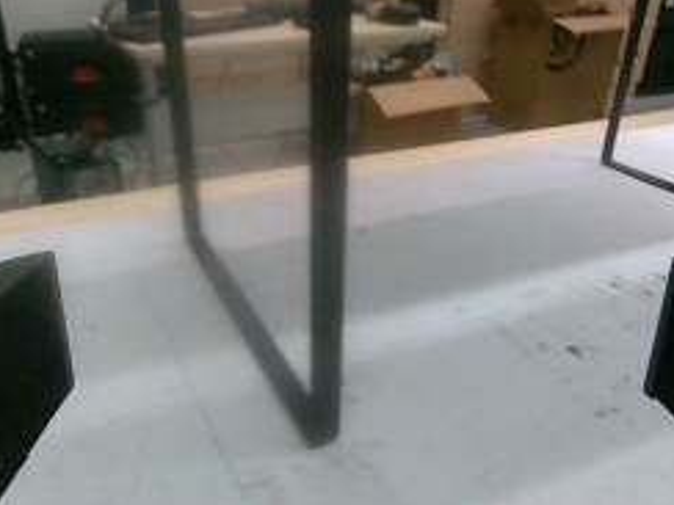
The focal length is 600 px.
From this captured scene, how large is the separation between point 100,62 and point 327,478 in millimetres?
2622

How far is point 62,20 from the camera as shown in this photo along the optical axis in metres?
2.700

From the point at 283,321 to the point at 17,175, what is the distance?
2.390 meters

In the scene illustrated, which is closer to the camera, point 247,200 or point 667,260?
point 667,260

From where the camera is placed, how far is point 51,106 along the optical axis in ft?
8.139

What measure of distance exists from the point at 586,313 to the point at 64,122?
2637mm

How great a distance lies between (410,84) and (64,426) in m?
2.315

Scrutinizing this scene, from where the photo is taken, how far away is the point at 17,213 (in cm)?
43.6

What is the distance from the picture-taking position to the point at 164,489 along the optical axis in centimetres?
20.6

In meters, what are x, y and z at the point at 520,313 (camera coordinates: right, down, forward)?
(0.093, 0.031, 0.315)

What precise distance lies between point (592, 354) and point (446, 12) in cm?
274.7

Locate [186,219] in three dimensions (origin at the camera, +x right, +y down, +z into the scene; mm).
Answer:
(-97, -21, 377)

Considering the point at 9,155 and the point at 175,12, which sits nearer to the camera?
the point at 175,12

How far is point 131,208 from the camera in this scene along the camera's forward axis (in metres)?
0.424

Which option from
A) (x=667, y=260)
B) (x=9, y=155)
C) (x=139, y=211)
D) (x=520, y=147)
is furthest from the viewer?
(x=9, y=155)

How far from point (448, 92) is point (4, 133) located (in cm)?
187.4

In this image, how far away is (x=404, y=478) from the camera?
8.52 inches

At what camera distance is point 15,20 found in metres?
2.620

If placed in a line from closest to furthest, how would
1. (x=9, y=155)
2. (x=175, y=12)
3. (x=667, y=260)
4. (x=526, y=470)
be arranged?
(x=526, y=470) < (x=175, y=12) < (x=667, y=260) < (x=9, y=155)

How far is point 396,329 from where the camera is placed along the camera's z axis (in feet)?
0.977

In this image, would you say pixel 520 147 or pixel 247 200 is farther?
pixel 520 147

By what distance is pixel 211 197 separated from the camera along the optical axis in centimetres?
43.8

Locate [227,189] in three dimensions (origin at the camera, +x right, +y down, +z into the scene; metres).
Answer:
(-0.084, -0.048, 0.454)
